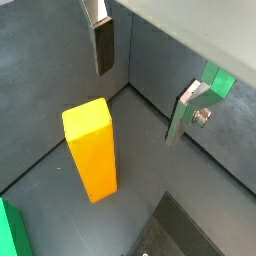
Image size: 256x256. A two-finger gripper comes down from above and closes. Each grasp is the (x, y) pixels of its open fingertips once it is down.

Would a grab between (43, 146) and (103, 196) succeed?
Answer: No

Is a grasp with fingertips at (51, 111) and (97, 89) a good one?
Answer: No

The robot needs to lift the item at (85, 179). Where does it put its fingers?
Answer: [[59, 137], [122, 128]]

